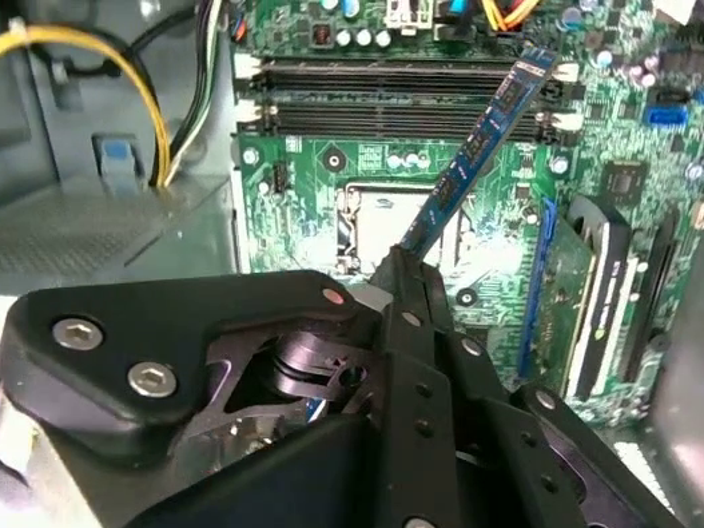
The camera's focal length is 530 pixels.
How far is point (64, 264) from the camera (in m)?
0.182
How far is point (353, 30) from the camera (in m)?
0.238
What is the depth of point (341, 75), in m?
0.243
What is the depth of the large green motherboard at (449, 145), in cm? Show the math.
Real size: about 24.9 cm
Opposite edges: (236, 63), (698, 243)
Apparent size = sqrt((698 - 236)^2 + (243 - 63)^2) = 496 px
Depth = focal length * real size / apparent size = 530 * 24.9 / 496 = 26.6 cm
